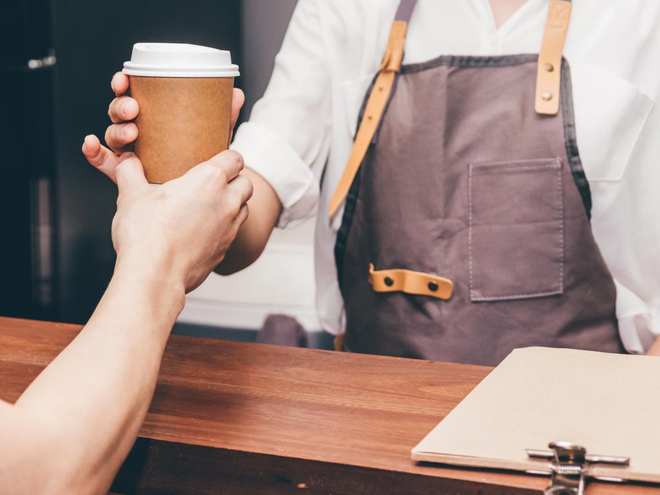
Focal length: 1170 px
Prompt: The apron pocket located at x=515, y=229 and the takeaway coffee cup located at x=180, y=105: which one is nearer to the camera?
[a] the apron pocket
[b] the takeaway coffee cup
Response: b

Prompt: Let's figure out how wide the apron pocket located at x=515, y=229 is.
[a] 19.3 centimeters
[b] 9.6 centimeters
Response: b

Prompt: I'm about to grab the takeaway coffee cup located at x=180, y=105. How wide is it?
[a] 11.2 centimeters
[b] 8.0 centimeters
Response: b

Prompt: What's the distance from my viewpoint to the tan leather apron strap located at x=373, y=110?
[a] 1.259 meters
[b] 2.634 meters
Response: a

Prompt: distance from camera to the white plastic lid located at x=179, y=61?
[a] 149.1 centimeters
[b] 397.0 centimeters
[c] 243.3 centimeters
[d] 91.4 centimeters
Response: d

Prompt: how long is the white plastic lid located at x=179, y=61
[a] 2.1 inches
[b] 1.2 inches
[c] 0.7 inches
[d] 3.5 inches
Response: d

